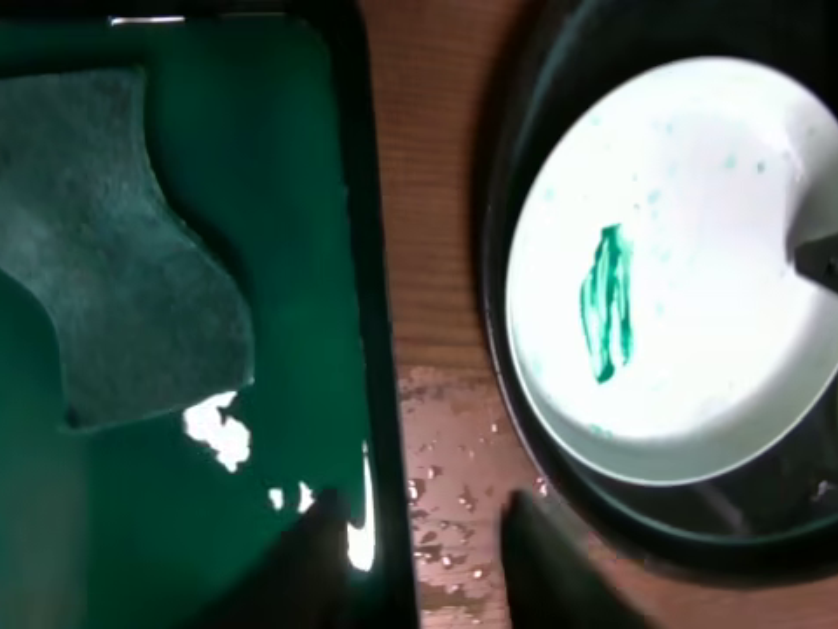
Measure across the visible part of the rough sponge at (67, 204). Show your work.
Physical size ≈ 11.3 cm
Opposite edges: (11, 78), (161, 413)
Size in pixels = √((161 − 11)² + (413 − 78)²) = 367 px
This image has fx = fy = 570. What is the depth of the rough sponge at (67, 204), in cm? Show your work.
Distance from the camera = focal length × physical size / size in pixels = 570 × 11.3 / 367 = 17.6 cm
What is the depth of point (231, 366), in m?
0.20
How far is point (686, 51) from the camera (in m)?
0.25
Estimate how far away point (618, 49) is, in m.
0.24
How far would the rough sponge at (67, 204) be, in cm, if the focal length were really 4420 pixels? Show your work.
Distance from the camera = focal length × physical size / size in pixels = 4420 × 11.3 / 367 = 136.1 cm
